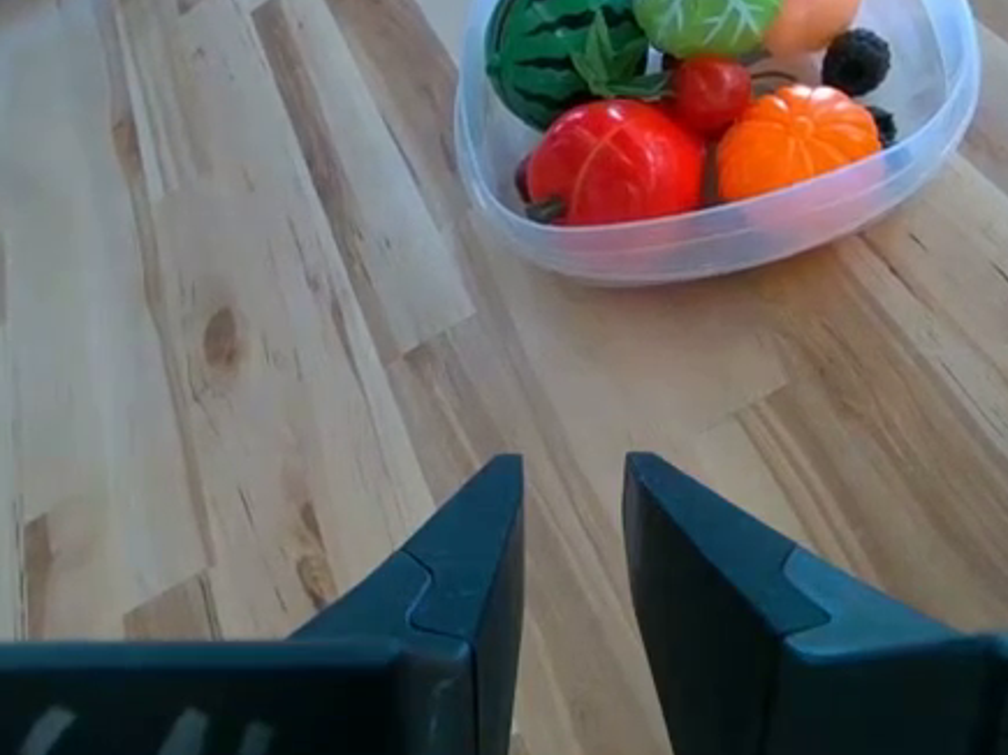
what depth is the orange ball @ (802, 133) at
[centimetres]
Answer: 25.5 cm
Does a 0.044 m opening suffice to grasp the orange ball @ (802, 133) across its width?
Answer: Yes
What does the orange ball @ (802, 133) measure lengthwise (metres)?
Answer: 0.051 m
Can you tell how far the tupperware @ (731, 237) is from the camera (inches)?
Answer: 9.9 in
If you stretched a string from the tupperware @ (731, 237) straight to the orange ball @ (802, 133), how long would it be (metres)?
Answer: 0.045 m
